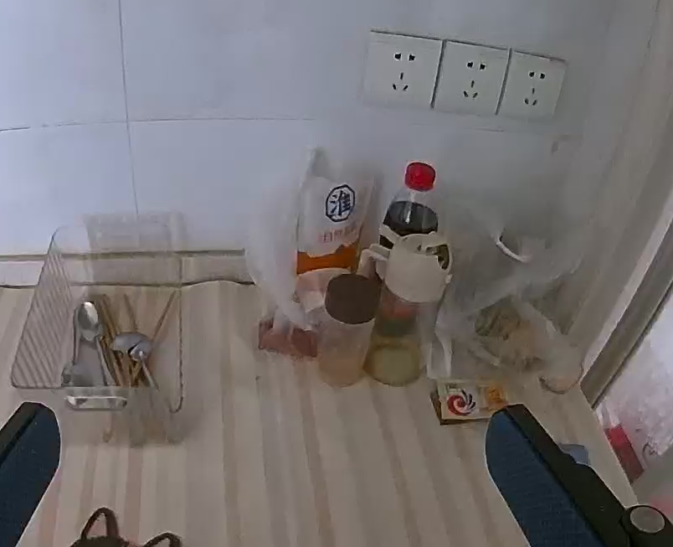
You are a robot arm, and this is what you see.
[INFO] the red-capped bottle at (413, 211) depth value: 54 cm
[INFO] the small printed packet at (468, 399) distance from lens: 56 cm
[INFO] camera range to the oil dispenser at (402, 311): 52 cm
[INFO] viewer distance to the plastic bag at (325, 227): 57 cm
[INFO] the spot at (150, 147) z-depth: 54 cm
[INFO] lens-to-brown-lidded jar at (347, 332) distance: 51 cm
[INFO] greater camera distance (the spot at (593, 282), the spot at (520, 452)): the spot at (593, 282)
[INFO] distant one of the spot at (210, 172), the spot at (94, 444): the spot at (210, 172)
